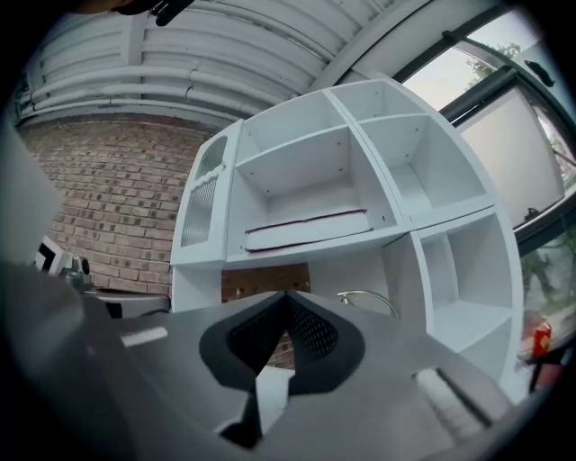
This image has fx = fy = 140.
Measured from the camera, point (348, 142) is 0.373m away.
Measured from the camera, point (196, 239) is 0.391m away.
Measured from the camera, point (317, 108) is 0.506m away.
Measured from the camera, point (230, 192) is 0.400m away.
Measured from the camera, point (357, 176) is 0.404m away.
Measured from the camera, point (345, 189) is 0.522m away.
